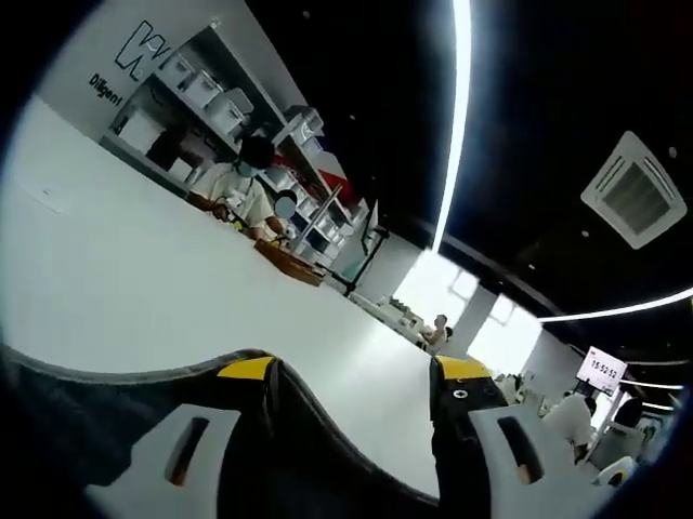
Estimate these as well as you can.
[INFO] farther from camera (pixel <501, 105> vs pixel <470, 181>): pixel <470, 181>
[INFO] pixel <351, 214> distance to camera: 4.49m
[INFO] pixel <498, 318> / pixel <181, 288> distance: 5.90m
